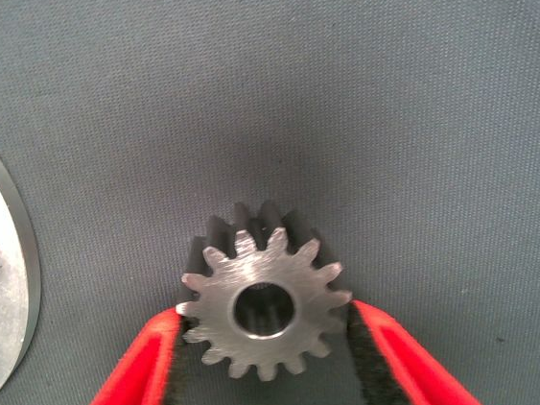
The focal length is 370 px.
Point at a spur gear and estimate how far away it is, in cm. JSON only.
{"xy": [266, 303], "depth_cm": 9.4}
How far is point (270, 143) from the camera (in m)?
0.10
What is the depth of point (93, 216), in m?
0.10
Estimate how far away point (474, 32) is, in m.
0.09
